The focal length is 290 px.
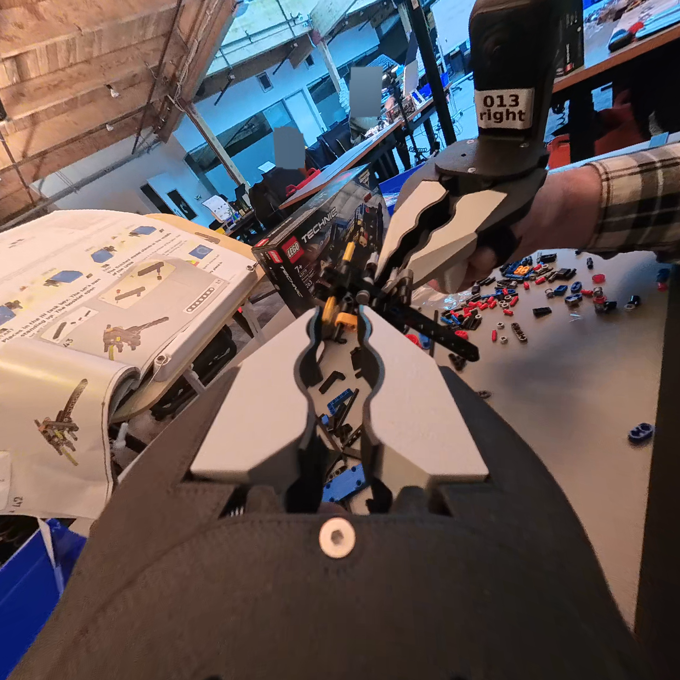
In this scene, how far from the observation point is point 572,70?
1.14 meters

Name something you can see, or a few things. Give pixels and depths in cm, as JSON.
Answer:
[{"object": "grey table", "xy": [551, 386], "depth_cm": 26.1}]

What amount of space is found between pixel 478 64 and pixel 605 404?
0.26 m

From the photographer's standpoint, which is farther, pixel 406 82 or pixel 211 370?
pixel 406 82

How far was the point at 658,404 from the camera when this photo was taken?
20.6 centimetres

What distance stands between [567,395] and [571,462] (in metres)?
0.06

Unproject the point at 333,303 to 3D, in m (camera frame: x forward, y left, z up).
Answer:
(0.154, 0.003, 0.020)

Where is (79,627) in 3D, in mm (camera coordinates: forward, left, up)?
(43, 39, -43)

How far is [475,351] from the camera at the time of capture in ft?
0.61

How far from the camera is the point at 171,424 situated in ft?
0.24

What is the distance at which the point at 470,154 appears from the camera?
216mm

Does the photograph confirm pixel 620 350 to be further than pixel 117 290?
No

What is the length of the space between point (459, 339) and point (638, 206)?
0.20 metres

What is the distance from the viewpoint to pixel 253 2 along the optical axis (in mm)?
4878

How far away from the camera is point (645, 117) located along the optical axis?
4.156 feet

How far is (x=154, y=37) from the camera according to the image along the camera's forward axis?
14.721ft

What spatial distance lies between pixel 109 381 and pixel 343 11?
7.40 m

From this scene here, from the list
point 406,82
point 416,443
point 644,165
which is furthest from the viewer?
point 406,82
